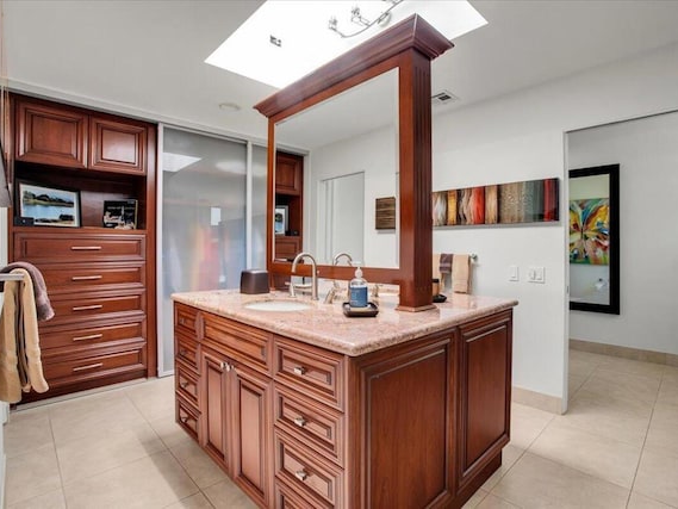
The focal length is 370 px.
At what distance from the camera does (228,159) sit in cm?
388

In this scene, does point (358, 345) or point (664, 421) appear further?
point (664, 421)

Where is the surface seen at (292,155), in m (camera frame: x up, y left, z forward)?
(0.78, 0.36, 2.90)

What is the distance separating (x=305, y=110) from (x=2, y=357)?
199 centimetres

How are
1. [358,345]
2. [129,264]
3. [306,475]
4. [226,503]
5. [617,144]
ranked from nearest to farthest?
1. [358,345]
2. [306,475]
3. [226,503]
4. [129,264]
5. [617,144]

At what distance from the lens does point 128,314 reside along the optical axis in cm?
330

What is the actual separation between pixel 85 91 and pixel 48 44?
0.68 meters

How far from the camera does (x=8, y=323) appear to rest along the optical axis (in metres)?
1.09

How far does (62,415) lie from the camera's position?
9.07ft

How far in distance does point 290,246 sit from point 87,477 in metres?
1.84

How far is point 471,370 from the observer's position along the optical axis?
5.46ft

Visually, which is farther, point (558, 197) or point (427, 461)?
point (558, 197)

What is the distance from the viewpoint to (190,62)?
2480 millimetres

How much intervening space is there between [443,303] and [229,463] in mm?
1330

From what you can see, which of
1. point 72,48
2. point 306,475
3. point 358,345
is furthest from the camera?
point 72,48

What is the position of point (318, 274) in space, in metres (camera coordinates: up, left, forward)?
(-0.13, 0.13, 2.32)

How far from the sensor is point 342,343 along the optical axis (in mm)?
1145

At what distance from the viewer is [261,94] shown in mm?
2977

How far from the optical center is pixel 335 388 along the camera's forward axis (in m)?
1.20

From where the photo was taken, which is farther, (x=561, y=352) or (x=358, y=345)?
(x=561, y=352)

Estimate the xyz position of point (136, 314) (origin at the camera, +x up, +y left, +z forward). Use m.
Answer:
(-0.53, 1.80, 3.34)

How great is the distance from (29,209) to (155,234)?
0.92m

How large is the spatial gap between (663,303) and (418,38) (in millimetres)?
3862
